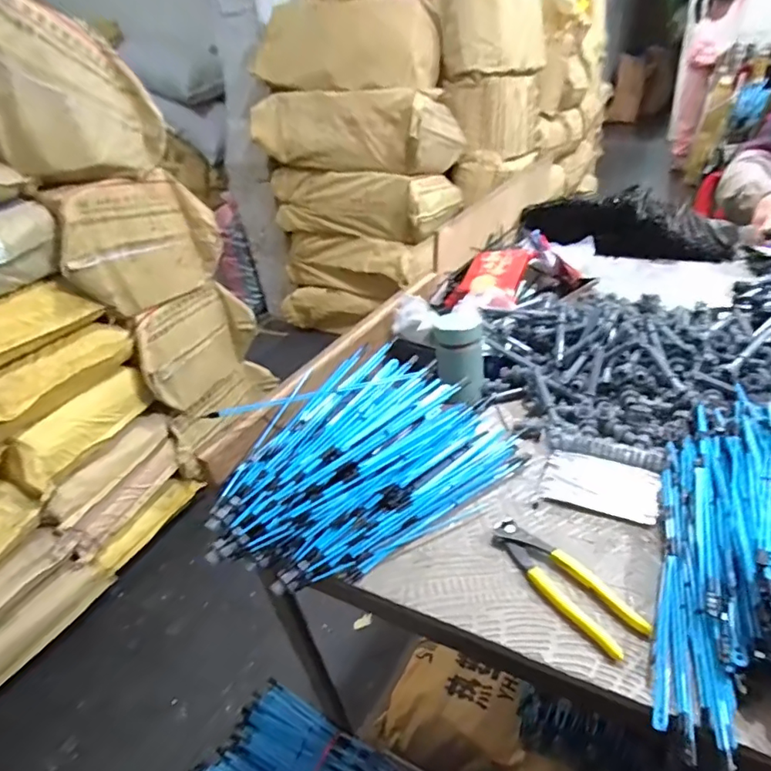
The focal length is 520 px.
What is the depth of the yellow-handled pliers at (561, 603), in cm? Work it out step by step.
Edge pixels: (510, 519), (645, 638)
True size across the view ~ 17.0 cm
Size in pixels = sqrt((645 - 510)**2 + (638 - 519)**2) = 180 px
Depth = focal length * true size / size in pixels = 520 * 17.0 / 180 = 49.1 cm
